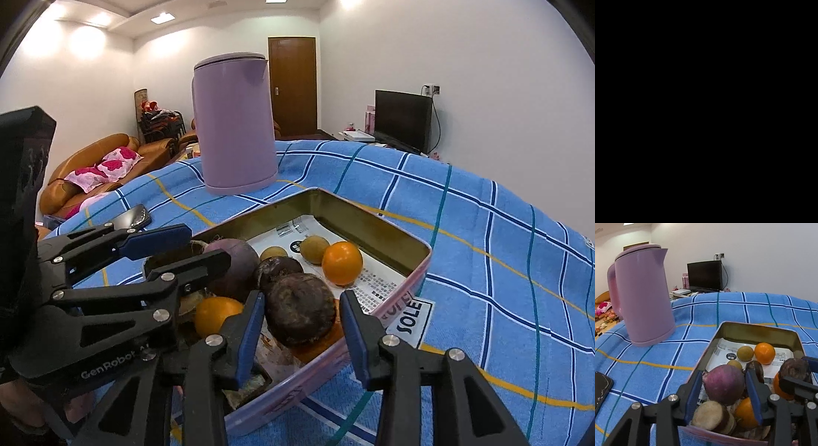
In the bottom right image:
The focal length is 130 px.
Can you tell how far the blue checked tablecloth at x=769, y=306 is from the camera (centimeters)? Depth: 34.0 centimeters.
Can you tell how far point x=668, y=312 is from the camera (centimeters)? Depth: 30.4 centimeters.
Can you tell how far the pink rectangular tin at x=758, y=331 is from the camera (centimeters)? Depth: 23.3 centimeters.
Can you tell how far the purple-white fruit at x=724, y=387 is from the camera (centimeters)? Depth: 11.9 centimeters.
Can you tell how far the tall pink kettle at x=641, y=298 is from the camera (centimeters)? Depth: 23.9 centimeters.
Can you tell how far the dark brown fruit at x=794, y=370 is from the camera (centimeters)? Depth: 10.3 centimeters.
